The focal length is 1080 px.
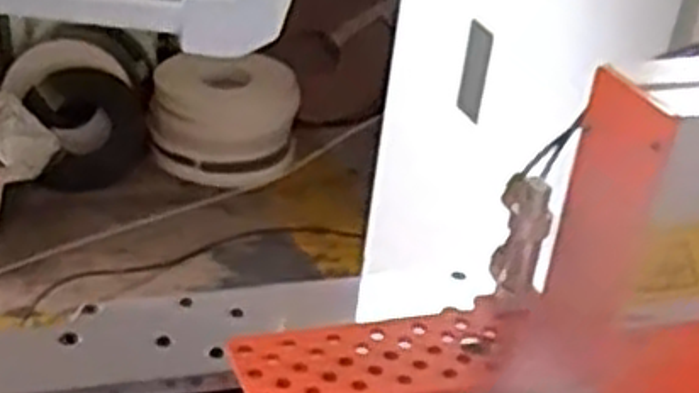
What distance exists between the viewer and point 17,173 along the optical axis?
2.56 m

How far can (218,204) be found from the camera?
2.85 m

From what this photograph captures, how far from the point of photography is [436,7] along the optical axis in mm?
1297

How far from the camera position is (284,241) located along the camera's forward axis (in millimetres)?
2697

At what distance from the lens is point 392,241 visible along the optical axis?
1.35 metres

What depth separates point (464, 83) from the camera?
1.22 m

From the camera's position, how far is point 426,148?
4.309 feet

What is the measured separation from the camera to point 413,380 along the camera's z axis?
68.6 cm

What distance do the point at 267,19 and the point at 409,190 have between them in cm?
64.4

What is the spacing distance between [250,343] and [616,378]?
23.8cm

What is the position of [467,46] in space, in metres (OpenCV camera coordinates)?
(0.126, -0.163, 1.228)

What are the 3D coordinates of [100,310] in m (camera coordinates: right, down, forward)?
(-0.185, 0.085, 0.788)

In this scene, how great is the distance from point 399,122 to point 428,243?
0.18 metres

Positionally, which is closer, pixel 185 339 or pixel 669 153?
pixel 669 153

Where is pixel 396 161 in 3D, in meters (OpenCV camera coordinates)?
(0.057, -0.043, 1.385)

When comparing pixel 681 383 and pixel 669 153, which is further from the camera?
pixel 681 383

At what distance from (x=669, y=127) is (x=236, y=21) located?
271 mm

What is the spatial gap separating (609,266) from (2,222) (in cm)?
213.0

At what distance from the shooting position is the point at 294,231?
108.64 inches

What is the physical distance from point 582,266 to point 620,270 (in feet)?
0.11
